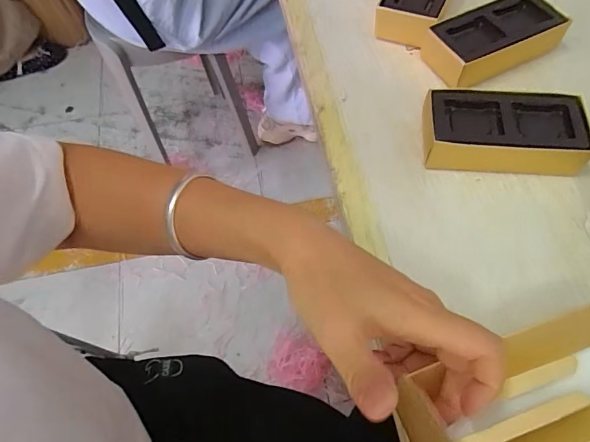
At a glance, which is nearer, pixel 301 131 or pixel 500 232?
pixel 500 232

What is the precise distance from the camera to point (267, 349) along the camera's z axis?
1035 mm

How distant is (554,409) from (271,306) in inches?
33.06

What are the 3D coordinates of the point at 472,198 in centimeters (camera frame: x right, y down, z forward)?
(13.4, -1.6, 31.7)

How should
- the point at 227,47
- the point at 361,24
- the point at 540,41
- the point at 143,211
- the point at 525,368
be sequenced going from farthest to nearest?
1. the point at 227,47
2. the point at 361,24
3. the point at 540,41
4. the point at 143,211
5. the point at 525,368

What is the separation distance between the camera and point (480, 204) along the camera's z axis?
31.4cm

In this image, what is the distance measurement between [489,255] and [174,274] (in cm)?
91.1

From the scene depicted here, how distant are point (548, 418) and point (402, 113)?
250 mm

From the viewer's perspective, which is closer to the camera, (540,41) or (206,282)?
(540,41)

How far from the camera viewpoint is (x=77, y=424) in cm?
25.4

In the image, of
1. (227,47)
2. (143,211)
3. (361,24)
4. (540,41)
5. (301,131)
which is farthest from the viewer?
(301,131)

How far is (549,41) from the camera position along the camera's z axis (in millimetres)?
364

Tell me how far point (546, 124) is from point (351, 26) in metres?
0.204

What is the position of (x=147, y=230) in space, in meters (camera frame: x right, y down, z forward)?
(-0.097, 0.006, 0.289)

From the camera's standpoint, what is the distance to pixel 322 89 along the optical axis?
0.385 metres

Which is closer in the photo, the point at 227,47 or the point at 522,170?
the point at 522,170

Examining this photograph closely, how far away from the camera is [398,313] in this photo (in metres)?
0.202

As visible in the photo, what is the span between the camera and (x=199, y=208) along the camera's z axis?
0.264m

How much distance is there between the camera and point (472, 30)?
372 millimetres

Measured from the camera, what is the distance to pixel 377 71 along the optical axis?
395 mm

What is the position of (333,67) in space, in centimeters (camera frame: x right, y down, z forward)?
(3.6, -14.3, 40.4)

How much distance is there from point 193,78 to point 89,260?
0.684m

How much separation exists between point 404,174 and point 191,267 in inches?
32.88
